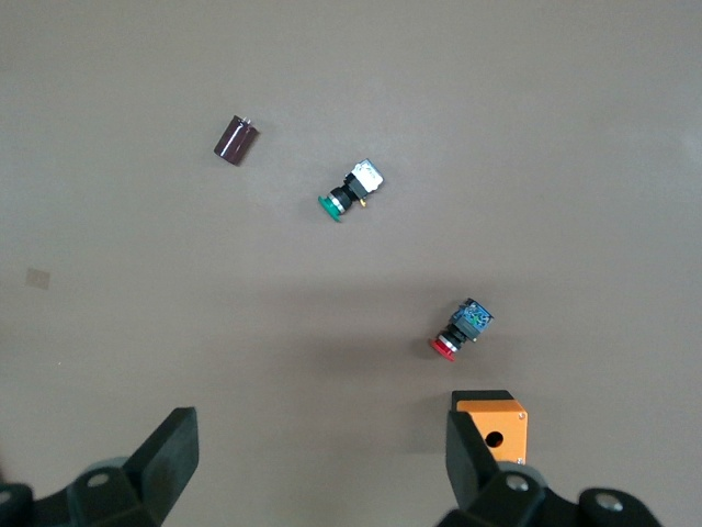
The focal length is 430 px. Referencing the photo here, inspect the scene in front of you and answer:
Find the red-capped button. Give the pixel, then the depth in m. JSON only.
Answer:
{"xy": [461, 329], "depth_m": 0.528}

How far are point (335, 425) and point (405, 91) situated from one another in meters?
0.439

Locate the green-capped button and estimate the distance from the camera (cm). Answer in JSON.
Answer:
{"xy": [352, 190], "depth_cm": 50.8}

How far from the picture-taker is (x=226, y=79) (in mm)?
514

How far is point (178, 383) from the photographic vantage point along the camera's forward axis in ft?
1.852

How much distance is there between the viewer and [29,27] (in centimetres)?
50.8

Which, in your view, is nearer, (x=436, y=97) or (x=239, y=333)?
(x=436, y=97)

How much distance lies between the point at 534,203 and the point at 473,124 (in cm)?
12.5

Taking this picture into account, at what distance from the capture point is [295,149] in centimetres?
52.4

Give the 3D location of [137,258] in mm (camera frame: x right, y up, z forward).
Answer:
(-278, 9, 543)

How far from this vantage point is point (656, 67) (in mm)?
508

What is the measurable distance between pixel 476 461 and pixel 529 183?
0.478 meters

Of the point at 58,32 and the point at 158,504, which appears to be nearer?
the point at 158,504

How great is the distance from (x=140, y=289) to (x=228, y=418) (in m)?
0.207

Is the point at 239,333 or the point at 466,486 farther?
the point at 239,333

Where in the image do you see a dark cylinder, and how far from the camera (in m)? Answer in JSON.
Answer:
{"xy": [234, 139], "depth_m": 0.503}

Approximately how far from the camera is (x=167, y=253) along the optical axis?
0.542 meters

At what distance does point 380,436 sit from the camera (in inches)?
22.51

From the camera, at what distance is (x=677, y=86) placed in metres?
0.511

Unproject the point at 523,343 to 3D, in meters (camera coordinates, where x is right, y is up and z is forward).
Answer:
(0.222, -0.102, 0.554)
